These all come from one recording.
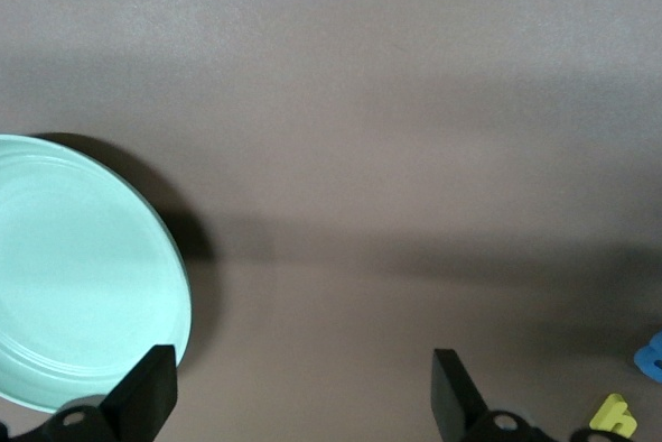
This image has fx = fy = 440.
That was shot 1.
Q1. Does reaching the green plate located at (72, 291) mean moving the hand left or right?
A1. Left

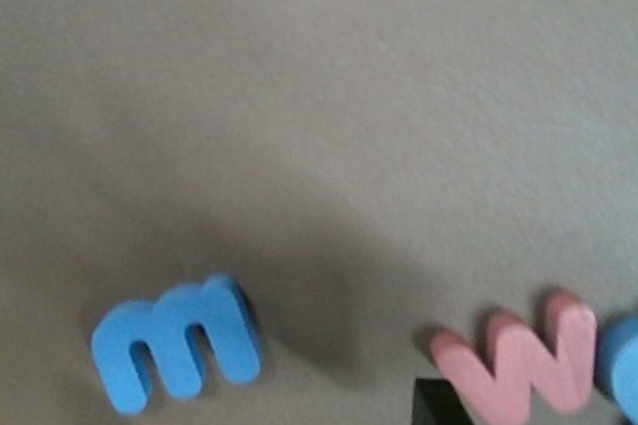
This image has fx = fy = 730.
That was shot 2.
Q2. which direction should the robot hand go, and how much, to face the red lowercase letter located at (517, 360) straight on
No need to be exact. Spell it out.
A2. Seven centimetres to the right / one centimetre up

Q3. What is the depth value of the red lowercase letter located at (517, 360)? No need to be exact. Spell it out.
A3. Sixteen centimetres

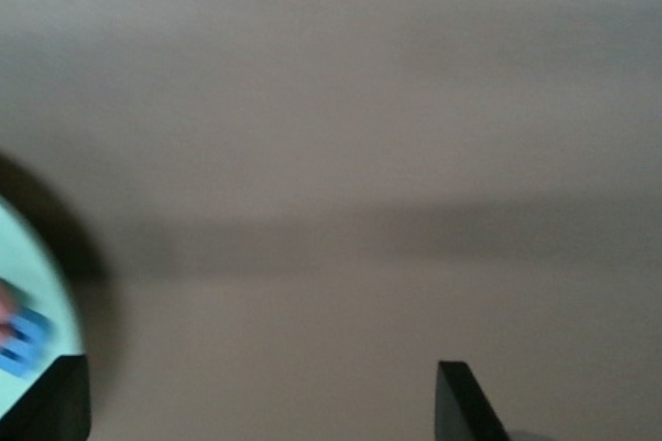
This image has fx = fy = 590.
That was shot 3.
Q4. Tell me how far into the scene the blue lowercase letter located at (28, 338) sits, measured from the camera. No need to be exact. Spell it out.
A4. Thirty-one centimetres

